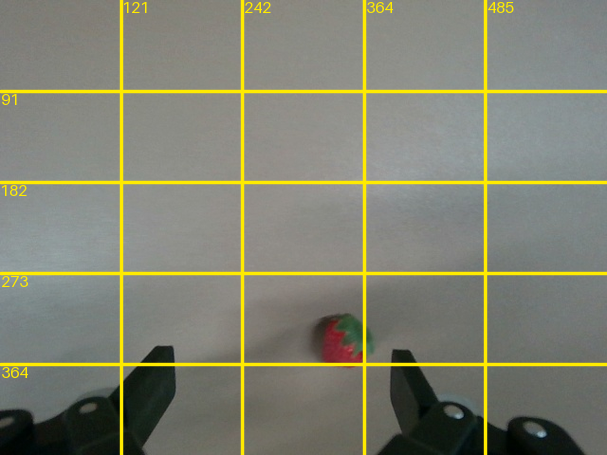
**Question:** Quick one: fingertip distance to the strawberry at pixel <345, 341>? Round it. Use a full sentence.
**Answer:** Distance from the claw tips to the strawberry at pixel <345, 341> is estimated at 0.06 metres.

